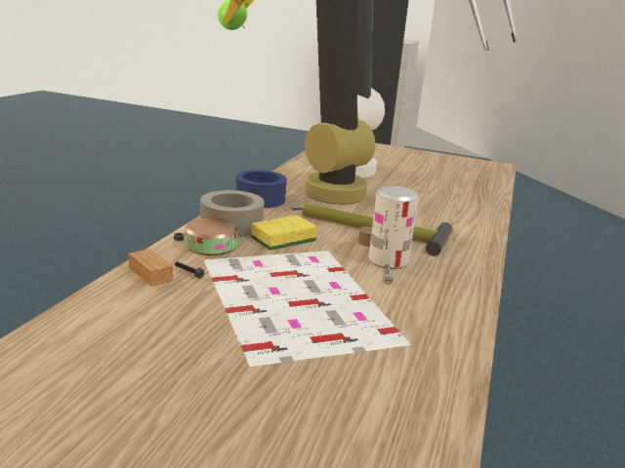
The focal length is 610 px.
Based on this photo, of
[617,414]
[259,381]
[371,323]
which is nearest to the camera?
[259,381]

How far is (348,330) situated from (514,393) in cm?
152.5

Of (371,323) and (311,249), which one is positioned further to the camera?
(311,249)

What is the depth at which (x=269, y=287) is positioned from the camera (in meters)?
0.885

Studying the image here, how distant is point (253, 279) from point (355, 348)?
0.729 ft

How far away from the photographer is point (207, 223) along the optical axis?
100.3 cm

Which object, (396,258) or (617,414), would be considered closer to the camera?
(396,258)

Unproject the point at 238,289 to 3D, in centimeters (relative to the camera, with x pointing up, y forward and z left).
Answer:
(-7.9, 87.2, 10.6)

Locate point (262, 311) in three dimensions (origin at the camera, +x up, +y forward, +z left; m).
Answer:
(-0.105, 0.817, 0.068)

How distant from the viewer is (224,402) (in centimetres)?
63.5

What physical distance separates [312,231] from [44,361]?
498 millimetres

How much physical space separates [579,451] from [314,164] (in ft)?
4.226

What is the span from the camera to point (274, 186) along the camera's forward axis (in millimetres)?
1189

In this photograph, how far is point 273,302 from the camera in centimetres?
84.2

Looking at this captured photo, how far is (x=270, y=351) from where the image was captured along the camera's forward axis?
730mm

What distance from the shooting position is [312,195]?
1.267m

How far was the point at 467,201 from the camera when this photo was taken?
1.341m

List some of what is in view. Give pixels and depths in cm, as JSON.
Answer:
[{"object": "block", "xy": [150, 267], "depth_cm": 86.0}]
